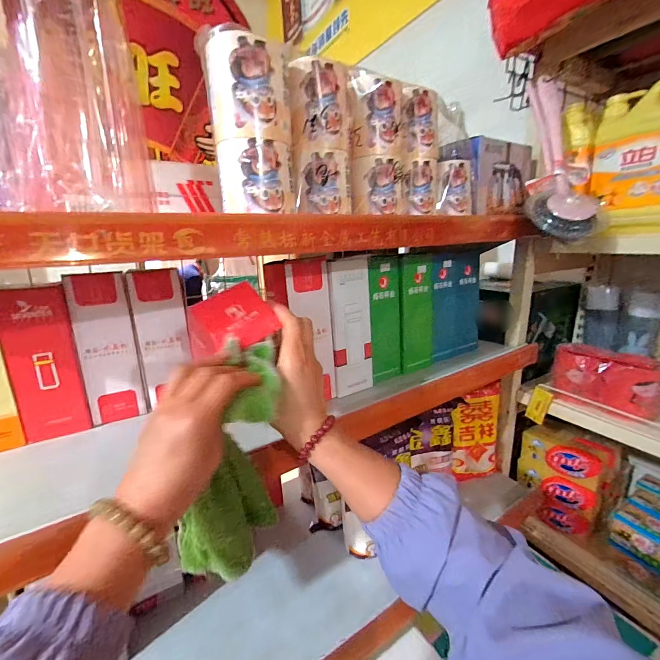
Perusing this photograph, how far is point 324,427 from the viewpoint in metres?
0.321

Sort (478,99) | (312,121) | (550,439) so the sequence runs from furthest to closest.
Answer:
(478,99) > (550,439) > (312,121)

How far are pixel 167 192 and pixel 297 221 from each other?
0.812 feet

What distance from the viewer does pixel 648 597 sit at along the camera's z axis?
2.153 feet

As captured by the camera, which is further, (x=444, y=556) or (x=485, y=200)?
(x=485, y=200)

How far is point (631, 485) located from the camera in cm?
81.2

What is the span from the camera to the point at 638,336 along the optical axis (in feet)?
2.596

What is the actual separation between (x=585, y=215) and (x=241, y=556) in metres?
0.658

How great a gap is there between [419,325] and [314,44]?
219.7 cm

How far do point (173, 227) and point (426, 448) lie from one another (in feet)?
2.087

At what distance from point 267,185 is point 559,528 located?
0.973m

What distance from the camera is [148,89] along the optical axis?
1.680 feet

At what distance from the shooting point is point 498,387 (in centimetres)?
78.6

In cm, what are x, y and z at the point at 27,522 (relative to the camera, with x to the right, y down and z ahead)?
(-29.0, 18.5, 32.4)

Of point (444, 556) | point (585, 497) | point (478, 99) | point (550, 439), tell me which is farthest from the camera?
point (478, 99)

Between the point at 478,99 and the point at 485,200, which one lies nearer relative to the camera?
the point at 485,200

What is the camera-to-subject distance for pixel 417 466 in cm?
72.1

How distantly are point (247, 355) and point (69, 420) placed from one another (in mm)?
328

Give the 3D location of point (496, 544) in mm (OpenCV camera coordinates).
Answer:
(136, 175, 275)

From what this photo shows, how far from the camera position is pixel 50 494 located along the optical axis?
0.358 metres

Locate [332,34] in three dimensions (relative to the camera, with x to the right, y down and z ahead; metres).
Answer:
(0.015, -1.616, 1.845)

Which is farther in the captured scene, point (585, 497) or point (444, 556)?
point (585, 497)

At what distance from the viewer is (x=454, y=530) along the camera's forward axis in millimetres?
276
